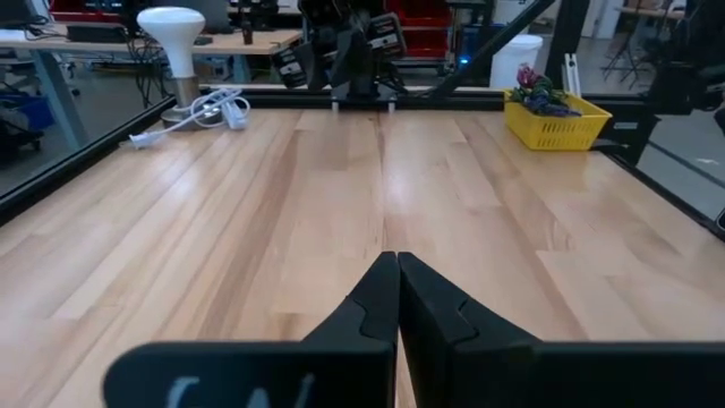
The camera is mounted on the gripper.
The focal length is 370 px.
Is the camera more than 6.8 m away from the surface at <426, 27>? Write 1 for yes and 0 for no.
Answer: 0
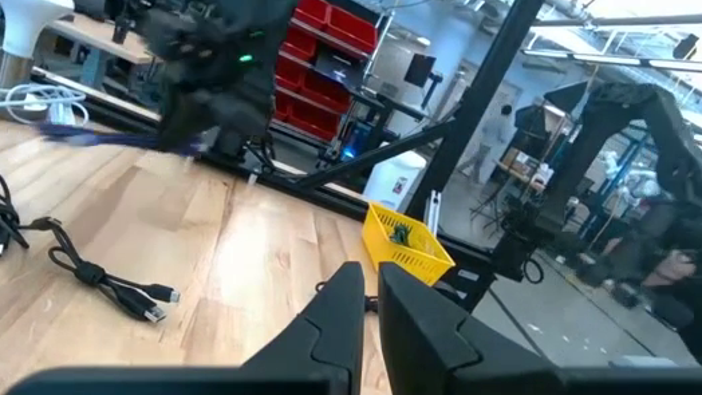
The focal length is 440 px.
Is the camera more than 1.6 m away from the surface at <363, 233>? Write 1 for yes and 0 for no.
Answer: 0
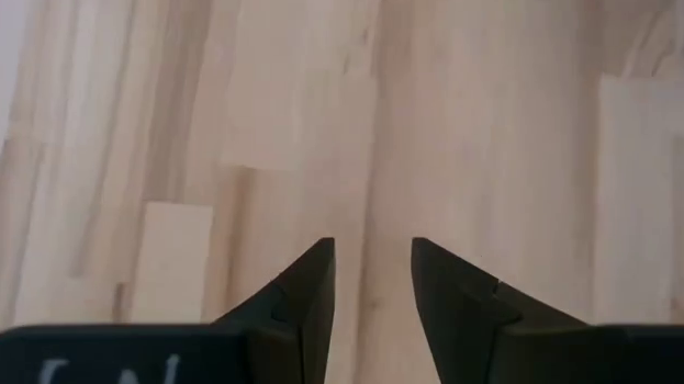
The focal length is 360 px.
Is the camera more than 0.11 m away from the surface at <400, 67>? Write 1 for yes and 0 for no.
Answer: 1
